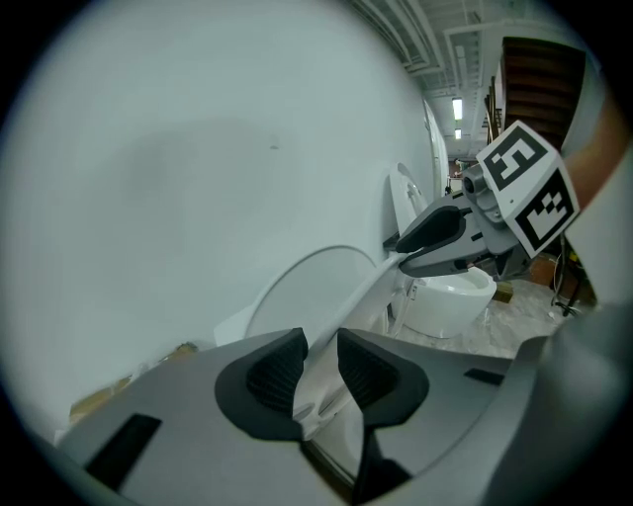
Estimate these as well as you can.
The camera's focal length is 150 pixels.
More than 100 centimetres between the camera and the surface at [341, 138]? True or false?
false
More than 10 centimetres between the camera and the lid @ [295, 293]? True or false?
true
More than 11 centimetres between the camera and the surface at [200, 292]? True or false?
true
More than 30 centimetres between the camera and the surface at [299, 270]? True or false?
false
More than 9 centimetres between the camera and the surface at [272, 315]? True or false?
true
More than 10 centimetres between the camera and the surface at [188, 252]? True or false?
true
